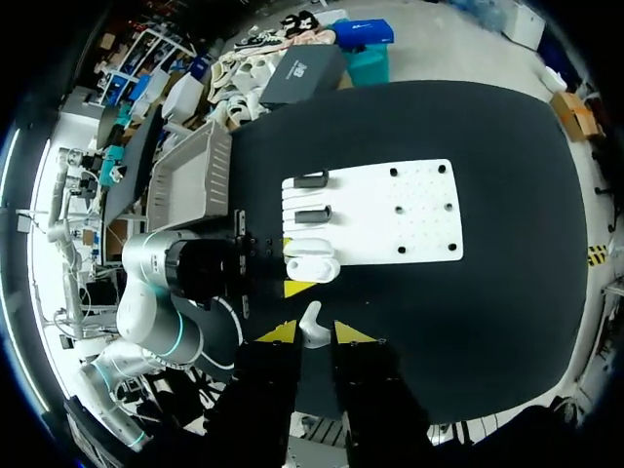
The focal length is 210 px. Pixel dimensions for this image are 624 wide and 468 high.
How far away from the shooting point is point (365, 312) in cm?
31.8

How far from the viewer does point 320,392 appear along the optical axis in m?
0.342

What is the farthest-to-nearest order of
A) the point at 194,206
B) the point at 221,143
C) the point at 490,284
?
1. the point at 194,206
2. the point at 221,143
3. the point at 490,284

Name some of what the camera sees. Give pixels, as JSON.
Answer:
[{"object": "white earbud", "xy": [310, 326]}]

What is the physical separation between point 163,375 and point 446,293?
2072mm

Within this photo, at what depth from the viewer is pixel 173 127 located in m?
0.996

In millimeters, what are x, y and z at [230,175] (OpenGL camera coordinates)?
(-204, 167, -440)

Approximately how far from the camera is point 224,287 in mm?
227

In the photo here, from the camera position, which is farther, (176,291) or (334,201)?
(334,201)

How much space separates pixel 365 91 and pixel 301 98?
28.9 cm

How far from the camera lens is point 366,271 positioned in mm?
318

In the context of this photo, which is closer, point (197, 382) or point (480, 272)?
point (480, 272)

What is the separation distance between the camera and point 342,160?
335mm

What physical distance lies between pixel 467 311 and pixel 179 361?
0.511 m

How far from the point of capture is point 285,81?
53.5 cm

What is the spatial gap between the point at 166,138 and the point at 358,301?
8.898 feet

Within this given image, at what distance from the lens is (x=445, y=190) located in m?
0.263

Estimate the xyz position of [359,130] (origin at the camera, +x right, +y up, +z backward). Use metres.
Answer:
(0.077, 0.206, -0.323)
